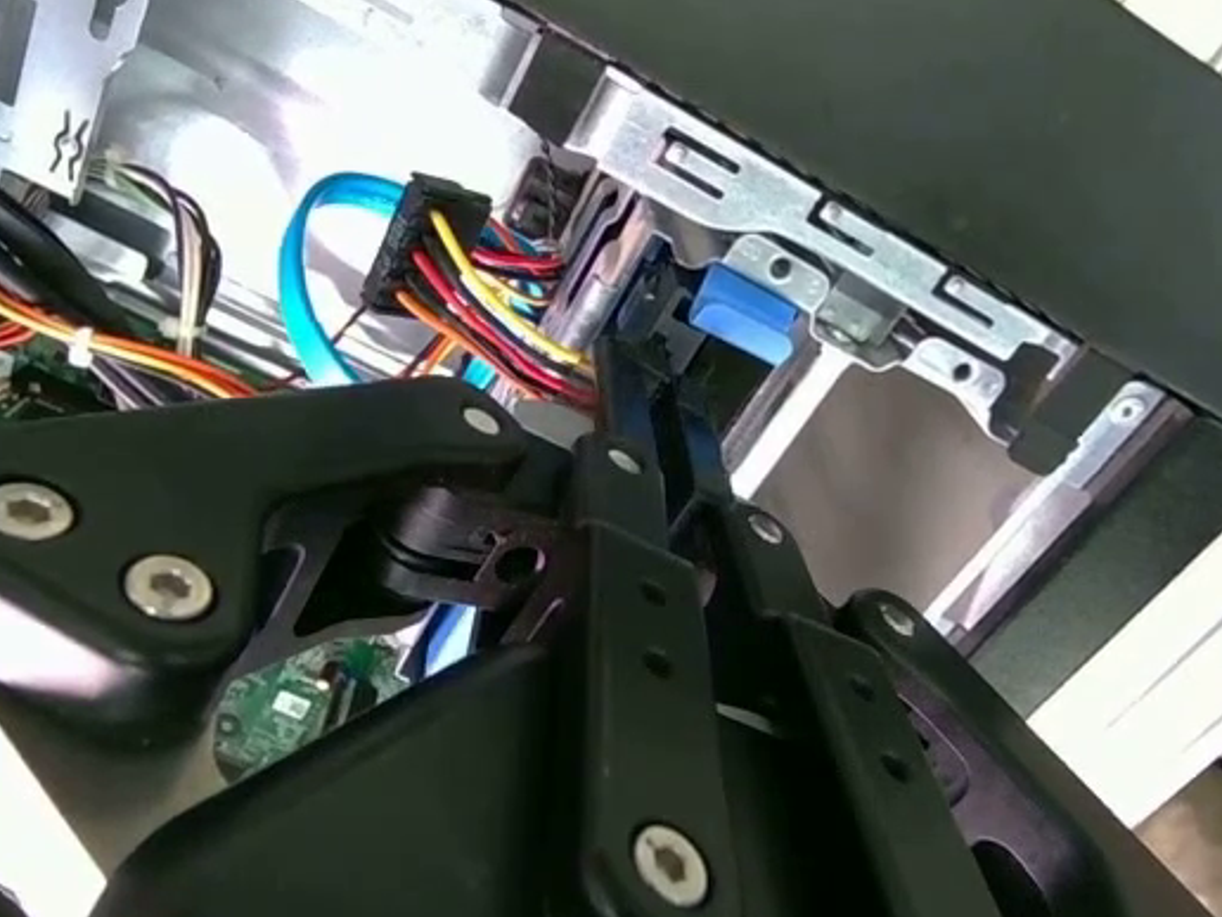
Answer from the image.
### Could you tell me how long the blue carrier is in the real world?
1.7 centimeters.

### depth of the blue carrier
14.7 centimeters.

